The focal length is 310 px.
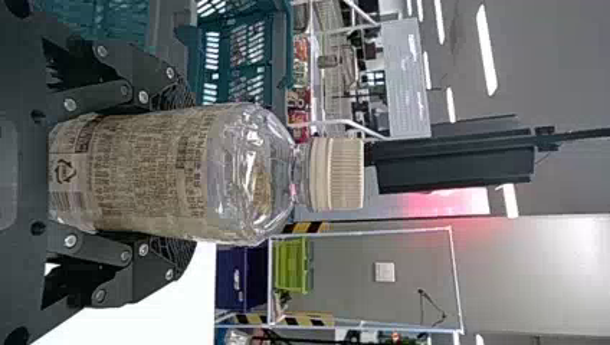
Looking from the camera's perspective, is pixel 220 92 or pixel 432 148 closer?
pixel 220 92

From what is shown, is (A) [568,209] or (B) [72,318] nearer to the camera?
(B) [72,318]

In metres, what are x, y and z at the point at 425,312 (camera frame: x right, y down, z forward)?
(0.745, 0.915, 2.004)

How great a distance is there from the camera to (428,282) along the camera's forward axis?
6.674 ft

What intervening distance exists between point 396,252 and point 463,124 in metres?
0.99

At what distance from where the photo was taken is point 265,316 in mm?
2143

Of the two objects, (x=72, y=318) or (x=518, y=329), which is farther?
(x=518, y=329)

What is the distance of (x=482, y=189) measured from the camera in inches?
81.83

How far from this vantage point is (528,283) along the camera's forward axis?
6.231 feet

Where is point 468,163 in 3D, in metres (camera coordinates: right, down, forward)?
(0.755, -0.038, 1.480)

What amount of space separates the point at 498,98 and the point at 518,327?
2991 millimetres

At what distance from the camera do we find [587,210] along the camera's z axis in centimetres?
235.2

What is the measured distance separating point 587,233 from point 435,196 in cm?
88.7

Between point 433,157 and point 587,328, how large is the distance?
141.6cm

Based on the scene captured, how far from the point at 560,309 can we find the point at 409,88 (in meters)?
1.60

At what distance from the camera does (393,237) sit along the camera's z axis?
2159 mm

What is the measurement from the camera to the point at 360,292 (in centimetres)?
213.6

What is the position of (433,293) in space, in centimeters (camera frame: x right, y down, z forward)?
(80.3, 79.6, 201.0)

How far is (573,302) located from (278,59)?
2.25 meters

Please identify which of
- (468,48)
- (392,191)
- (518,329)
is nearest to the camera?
(392,191)

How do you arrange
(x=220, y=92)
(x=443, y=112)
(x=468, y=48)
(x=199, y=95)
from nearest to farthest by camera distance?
(x=199, y=95) → (x=220, y=92) → (x=468, y=48) → (x=443, y=112)

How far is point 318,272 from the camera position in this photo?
7.354 ft

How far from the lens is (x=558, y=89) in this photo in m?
2.88
